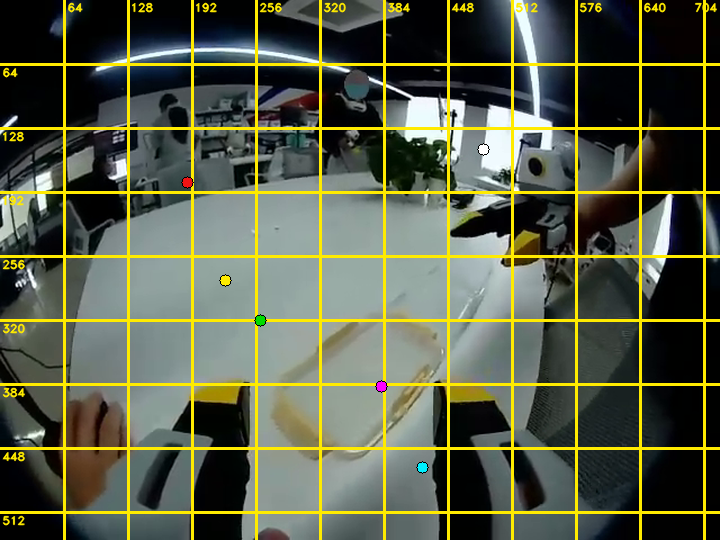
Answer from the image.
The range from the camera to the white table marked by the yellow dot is 358 millimetres.
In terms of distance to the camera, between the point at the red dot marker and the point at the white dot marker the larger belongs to the point at the white dot marker.
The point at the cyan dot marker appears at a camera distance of 145 millimetres.
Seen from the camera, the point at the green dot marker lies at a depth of 291 millimetres.
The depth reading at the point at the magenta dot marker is 222 millimetres.
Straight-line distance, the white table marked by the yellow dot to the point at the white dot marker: 6241 millimetres.
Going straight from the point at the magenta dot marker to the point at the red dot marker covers 1368 millimetres.
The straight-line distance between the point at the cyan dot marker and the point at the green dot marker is 253 millimetres.
